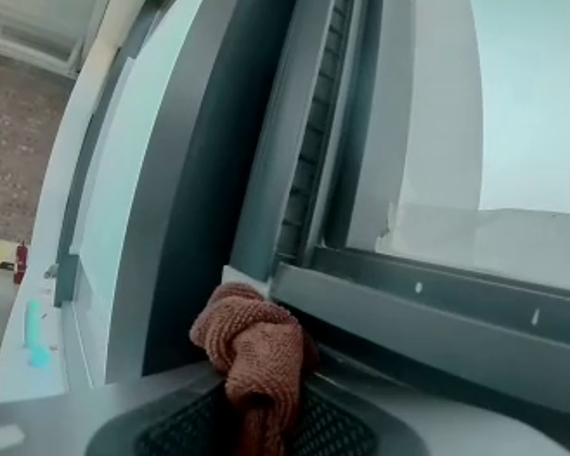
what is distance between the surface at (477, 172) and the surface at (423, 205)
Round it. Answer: About 0.04 meters
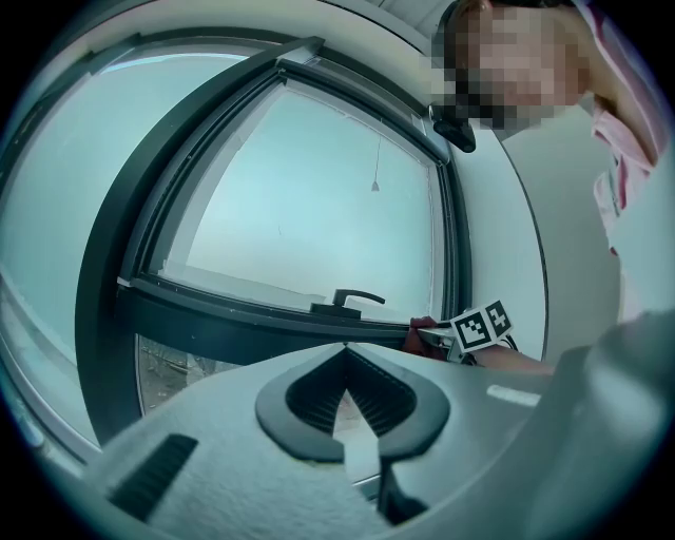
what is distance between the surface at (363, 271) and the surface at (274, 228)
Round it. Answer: About 0.24 meters
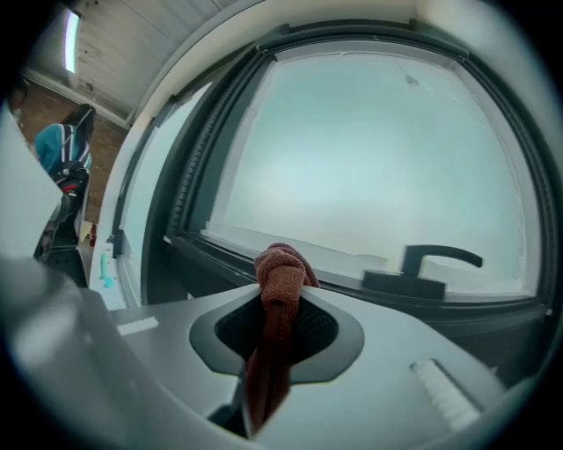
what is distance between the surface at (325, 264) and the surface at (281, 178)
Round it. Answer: About 0.17 meters
